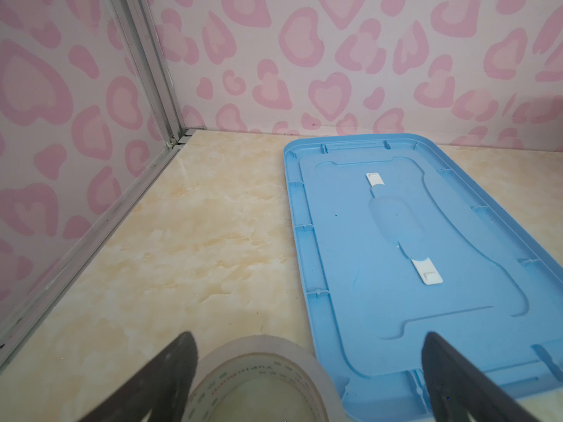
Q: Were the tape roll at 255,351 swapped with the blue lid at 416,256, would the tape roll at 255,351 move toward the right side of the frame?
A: yes
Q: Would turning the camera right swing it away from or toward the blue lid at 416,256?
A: toward
